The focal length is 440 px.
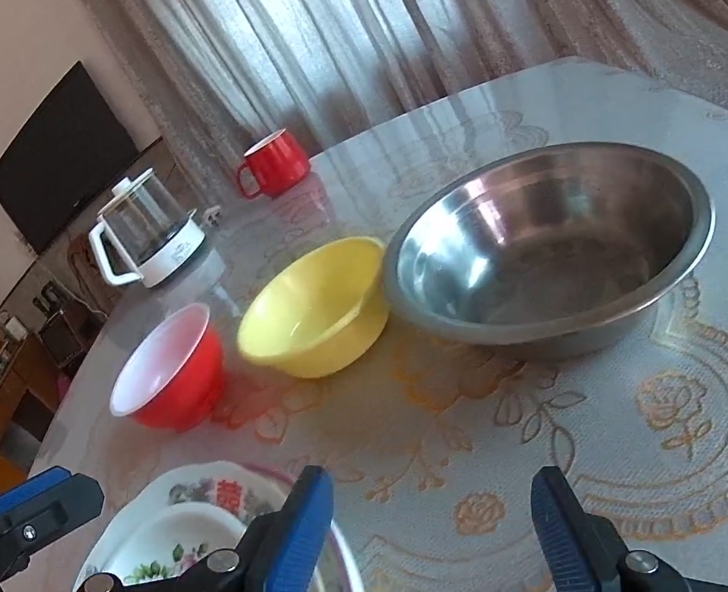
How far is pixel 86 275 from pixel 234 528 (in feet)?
8.388

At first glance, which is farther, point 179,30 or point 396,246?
point 179,30

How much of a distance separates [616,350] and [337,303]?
200mm

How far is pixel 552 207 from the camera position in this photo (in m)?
0.255

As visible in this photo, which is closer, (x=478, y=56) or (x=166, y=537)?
(x=166, y=537)

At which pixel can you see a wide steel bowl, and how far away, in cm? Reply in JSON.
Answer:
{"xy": [549, 242], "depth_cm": 25.7}

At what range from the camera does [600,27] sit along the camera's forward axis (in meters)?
1.191

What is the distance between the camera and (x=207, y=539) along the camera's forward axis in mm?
190

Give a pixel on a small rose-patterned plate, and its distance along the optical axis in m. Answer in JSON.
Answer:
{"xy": [180, 545], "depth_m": 0.197}

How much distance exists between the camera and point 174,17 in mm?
1467

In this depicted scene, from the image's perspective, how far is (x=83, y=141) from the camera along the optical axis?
179.7 centimetres

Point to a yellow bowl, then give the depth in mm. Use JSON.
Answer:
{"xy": [317, 306], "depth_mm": 334}

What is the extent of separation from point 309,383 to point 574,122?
1.240 feet

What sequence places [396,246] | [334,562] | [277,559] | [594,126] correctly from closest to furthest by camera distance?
[277,559]
[334,562]
[396,246]
[594,126]

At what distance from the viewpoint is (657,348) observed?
17.4 centimetres

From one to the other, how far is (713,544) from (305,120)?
1858 millimetres

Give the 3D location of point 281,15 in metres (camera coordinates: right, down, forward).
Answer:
(-0.362, -1.110, 1.479)

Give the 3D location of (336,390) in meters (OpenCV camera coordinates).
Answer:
(-0.017, 0.057, 0.267)

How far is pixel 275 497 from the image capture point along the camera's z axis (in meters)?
0.170

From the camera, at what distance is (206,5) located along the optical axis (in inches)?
56.74

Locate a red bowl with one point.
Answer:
[174, 369]
